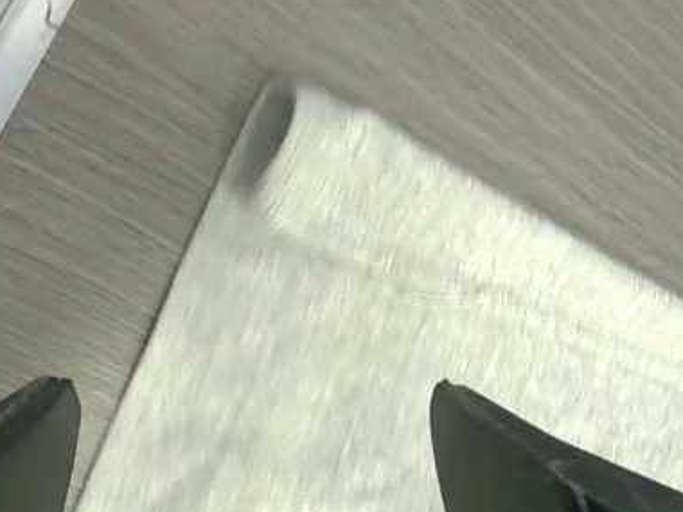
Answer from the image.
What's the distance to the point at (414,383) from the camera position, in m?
0.292 m
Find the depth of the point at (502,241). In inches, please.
12.1 in
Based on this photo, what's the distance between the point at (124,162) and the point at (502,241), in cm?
15.9 cm
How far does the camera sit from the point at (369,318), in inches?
11.1 in
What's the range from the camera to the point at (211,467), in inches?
10.1 in
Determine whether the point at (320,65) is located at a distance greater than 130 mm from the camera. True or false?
true
